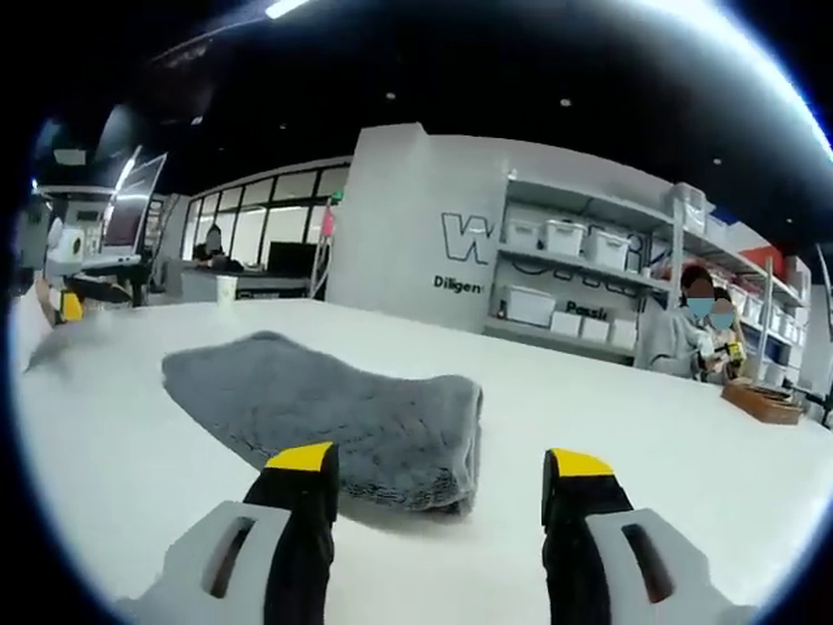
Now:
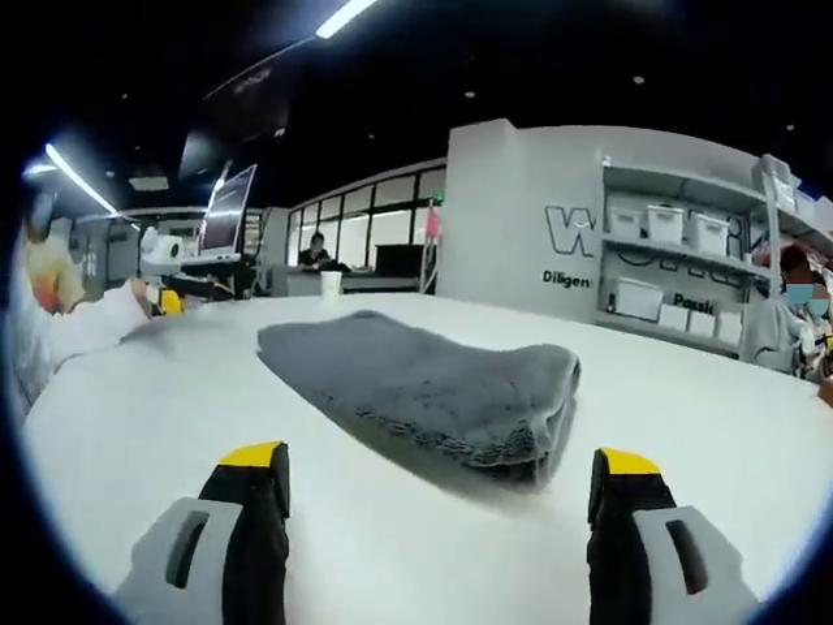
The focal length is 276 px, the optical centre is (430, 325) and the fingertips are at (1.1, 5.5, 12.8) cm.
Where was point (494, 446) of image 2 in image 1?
[423, 493]
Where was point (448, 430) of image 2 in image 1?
[377, 480]
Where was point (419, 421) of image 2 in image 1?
[348, 471]
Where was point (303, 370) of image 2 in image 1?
[215, 409]
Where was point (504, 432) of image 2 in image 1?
[429, 479]
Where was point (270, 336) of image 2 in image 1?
[173, 363]
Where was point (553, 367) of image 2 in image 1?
[459, 401]
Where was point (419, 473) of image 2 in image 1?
[355, 518]
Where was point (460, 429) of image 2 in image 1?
[387, 477]
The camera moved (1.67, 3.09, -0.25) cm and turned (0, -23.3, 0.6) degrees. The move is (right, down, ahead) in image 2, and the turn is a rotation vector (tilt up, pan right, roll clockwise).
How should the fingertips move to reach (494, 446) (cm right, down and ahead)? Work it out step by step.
Same point in image 1: (423, 493)
Lens distortion: too large to triangulate
Estimated depth ~ 12.7 cm
Right of the camera ~ 3.2 cm
Down from the camera ~ 6.1 cm
Offset = (right, down, depth) - fingertips = (3.2, 6.1, 12.7) - (1.1, 5.5, 12.8) = (2.1, 0.6, -0.1) cm
If I closed now, would that point be between the fingertips? maybe
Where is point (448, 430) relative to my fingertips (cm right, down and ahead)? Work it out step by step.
Same point in image 1: (377, 480)
Lens distortion: too large to triangulate
Estimated depth ~ 14.6 cm
Right of the camera ~ 1.0 cm
Down from the camera ~ 5.9 cm
Offset = (right, down, depth) - fingertips = (1.0, 5.9, 14.6) - (1.1, 5.5, 12.8) = (-0.1, 0.4, 1.8) cm
If I closed now, would that point be between the fingertips? no
